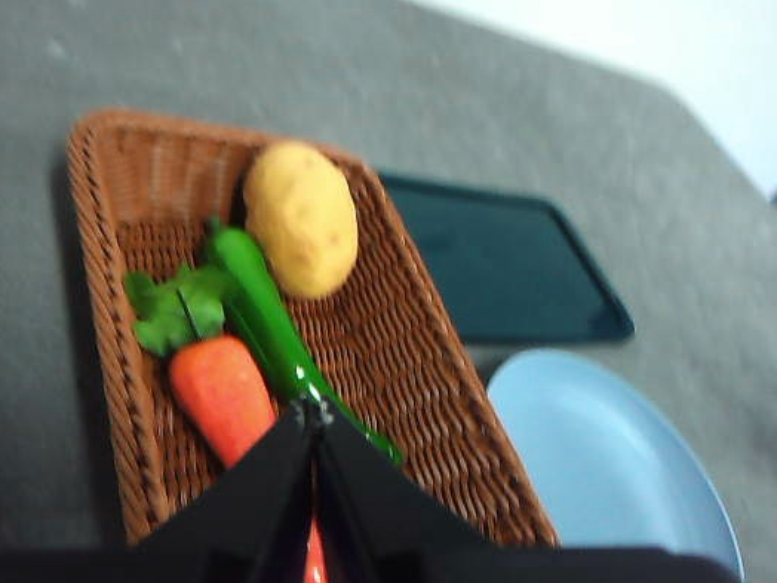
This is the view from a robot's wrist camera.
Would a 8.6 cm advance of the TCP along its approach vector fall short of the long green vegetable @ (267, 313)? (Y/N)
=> Y
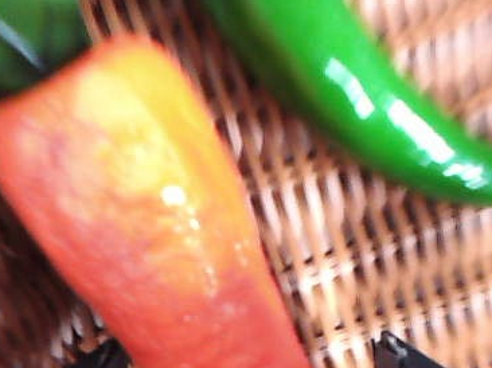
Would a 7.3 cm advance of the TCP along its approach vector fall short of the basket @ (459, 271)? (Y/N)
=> N
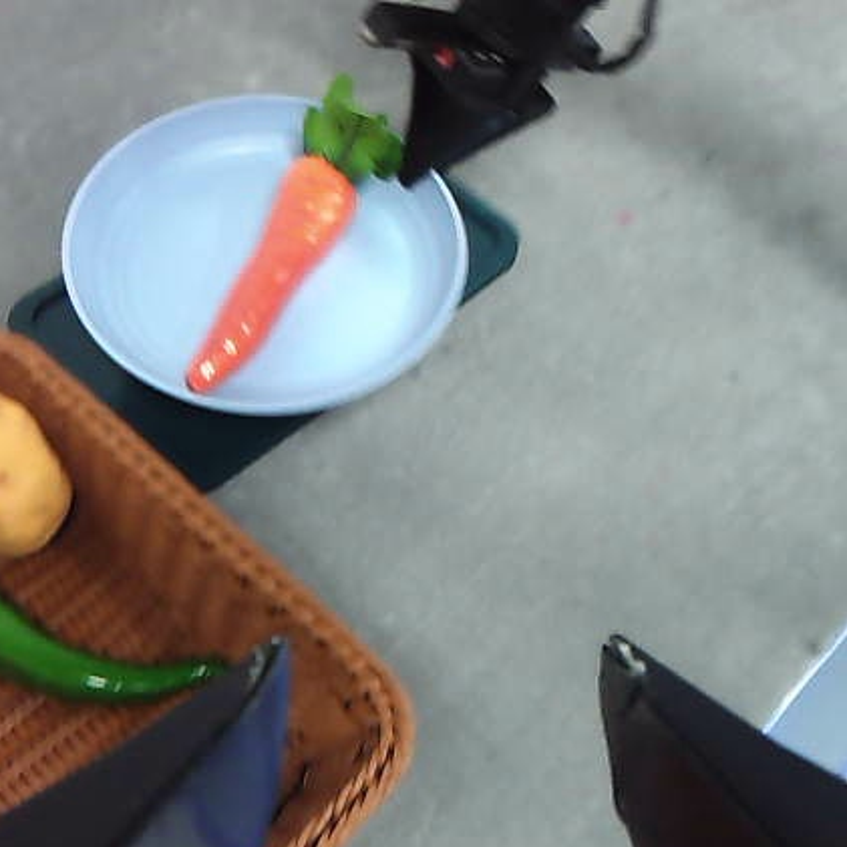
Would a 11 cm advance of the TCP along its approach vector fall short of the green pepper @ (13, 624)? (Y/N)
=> Y
